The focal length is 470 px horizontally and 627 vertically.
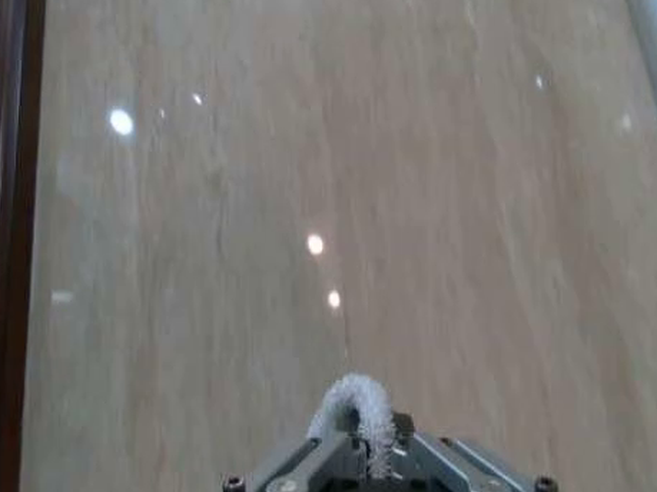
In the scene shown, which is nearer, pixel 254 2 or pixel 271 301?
pixel 271 301

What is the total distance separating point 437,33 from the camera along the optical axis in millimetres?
373

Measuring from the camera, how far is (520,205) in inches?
12.98

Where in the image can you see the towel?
[354, 405]

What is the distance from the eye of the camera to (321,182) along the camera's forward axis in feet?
1.149

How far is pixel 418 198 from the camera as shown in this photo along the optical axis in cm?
33.9

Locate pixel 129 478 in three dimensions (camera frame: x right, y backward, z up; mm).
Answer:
(-132, -309, -116)

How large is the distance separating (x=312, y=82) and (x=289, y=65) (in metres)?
0.023

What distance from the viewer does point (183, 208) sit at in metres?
0.355

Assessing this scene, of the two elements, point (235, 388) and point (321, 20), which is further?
point (321, 20)

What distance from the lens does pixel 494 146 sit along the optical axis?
0.343m

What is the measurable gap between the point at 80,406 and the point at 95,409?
1.1cm

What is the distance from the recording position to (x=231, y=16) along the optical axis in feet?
1.297

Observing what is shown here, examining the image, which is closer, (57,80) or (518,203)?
(518,203)

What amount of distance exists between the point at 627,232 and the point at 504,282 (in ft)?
0.303

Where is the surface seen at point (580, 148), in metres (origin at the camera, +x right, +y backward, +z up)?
(0.187, -0.336, 0.055)

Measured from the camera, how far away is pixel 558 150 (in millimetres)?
337

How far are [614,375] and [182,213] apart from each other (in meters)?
0.315
